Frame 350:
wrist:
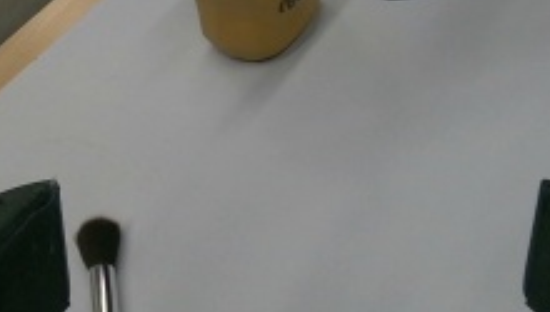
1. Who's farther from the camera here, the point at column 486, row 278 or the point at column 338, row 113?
I'd go with the point at column 338, row 113.
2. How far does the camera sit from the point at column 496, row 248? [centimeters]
It's 24.3 centimetres away.
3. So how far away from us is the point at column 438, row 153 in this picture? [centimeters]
The point at column 438, row 153 sits about 28.1 centimetres away.
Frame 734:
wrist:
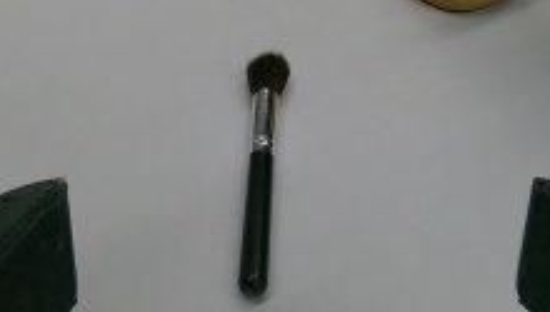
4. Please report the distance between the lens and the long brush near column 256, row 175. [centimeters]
The depth is 24.4 centimetres.
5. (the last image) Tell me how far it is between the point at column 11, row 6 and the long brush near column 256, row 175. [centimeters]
About 23.8 centimetres, straight-line.
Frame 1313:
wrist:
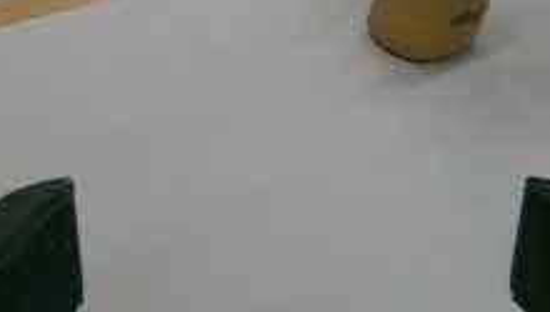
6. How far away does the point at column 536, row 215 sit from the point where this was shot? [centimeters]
I'd estimate 9.4 centimetres.
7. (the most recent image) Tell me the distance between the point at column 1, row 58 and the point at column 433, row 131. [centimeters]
Approximately 29.4 centimetres.
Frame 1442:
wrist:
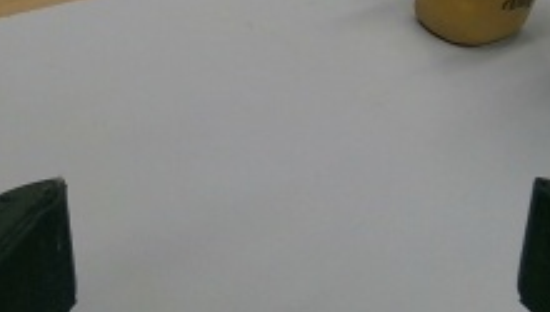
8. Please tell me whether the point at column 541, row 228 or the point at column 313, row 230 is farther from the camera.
The point at column 313, row 230, it's more distant.
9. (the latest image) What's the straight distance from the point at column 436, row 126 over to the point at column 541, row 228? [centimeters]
Best guess: 23.8 centimetres.
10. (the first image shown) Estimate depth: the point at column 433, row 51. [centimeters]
The point at column 433, row 51 sits about 32.6 centimetres away.
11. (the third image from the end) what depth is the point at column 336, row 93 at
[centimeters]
The depth is 30.9 centimetres.
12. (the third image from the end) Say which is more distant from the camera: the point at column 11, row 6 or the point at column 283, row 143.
The point at column 11, row 6 is the more distant one.
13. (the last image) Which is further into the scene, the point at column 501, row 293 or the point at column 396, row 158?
The farther one is the point at column 396, row 158.
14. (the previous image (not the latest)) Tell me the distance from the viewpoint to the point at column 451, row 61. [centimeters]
It's 40.2 centimetres away.
